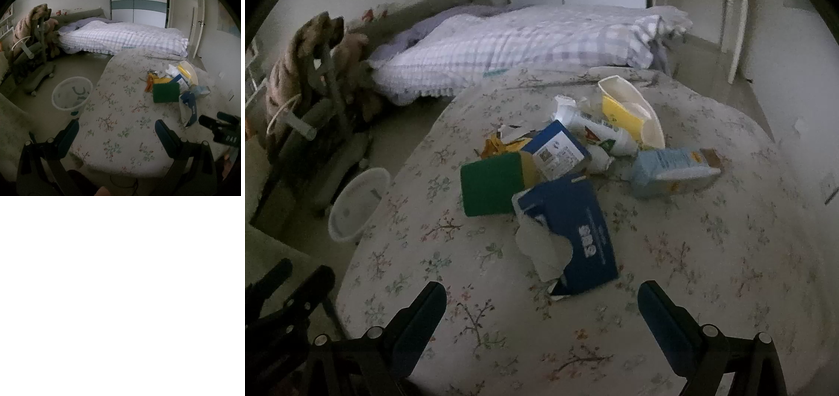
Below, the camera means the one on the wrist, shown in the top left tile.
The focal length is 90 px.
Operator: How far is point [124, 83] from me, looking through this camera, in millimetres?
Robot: 337
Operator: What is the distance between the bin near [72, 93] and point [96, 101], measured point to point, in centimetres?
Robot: 22.4
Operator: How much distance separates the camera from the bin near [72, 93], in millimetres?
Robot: 439
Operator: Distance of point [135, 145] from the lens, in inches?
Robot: 7.5
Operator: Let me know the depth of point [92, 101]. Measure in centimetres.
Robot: 29.2
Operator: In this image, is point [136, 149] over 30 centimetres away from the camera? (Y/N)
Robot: N.
